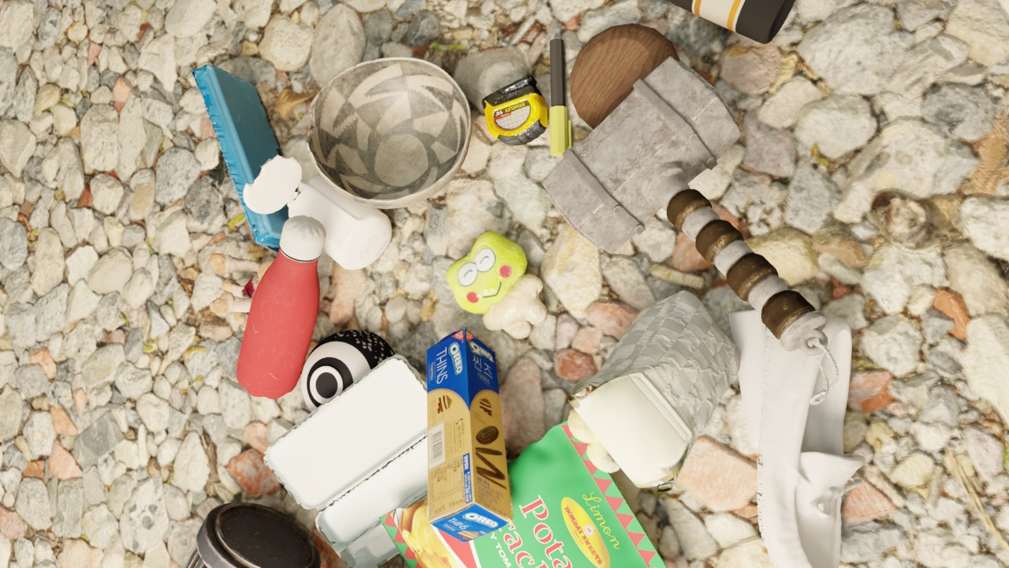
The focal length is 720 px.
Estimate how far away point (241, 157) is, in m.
0.84
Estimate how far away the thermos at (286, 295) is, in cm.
80.1
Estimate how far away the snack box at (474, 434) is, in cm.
71.4
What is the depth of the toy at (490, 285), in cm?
77.2
